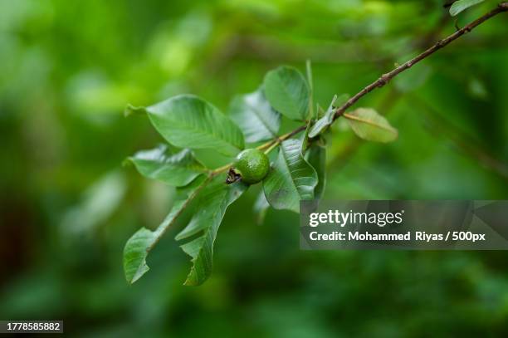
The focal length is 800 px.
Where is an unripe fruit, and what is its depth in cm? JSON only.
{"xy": [251, 165], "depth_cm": 55.5}
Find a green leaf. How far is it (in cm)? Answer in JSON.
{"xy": [194, 124], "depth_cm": 61.4}
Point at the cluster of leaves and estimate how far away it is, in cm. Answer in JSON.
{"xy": [231, 140], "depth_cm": 60.9}
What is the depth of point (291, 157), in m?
0.57
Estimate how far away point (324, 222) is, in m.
0.62
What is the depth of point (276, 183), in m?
0.56
